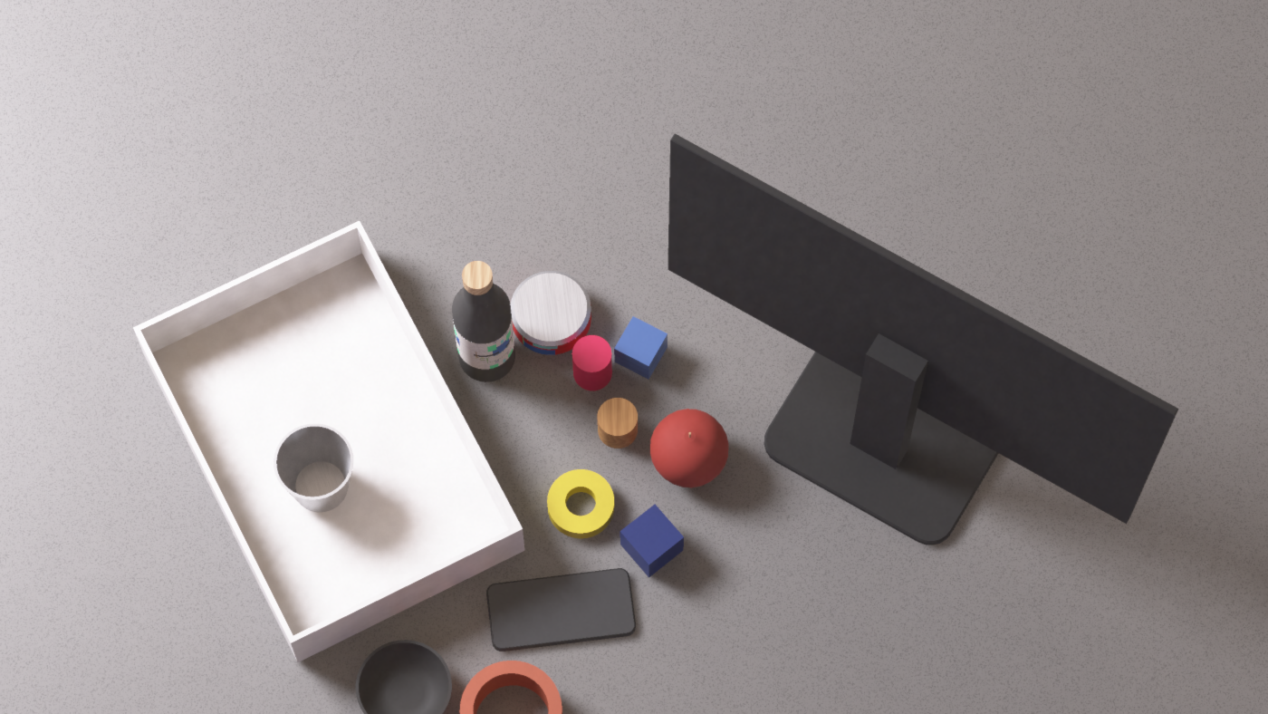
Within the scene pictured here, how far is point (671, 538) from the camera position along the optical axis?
3470mm

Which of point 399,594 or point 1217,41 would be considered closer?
point 399,594

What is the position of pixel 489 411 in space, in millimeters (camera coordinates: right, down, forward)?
(-152, 57, 3567)

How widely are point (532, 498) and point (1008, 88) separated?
27.32 inches

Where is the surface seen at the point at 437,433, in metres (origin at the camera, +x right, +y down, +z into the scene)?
(-0.205, 0.080, 3.556)

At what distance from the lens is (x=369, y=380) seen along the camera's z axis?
3576mm

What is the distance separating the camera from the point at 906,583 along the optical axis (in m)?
3.501

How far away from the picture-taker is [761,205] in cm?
318.3

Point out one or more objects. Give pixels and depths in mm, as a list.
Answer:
- block (640, 347): 3548 mm
- cylinder (591, 362): 3524 mm

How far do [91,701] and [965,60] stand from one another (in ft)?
3.814

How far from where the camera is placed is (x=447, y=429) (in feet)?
11.670

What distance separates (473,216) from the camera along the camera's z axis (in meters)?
3.644

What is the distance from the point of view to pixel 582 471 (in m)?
3.524

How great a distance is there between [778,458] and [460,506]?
13.16 inches

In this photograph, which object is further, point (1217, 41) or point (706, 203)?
point (1217, 41)

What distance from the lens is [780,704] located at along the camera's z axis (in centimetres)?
345.7

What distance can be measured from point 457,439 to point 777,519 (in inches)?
13.56
